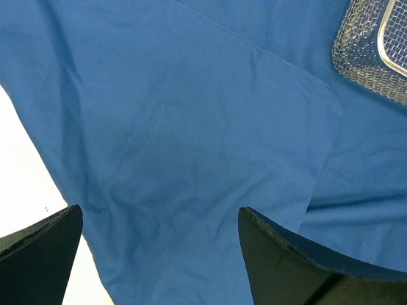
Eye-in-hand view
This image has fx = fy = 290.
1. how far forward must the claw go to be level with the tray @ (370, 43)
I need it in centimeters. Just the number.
16.0
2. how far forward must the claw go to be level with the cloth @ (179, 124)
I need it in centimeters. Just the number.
14.3
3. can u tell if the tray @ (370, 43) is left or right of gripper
right
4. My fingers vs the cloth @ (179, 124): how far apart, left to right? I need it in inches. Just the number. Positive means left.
-0.5
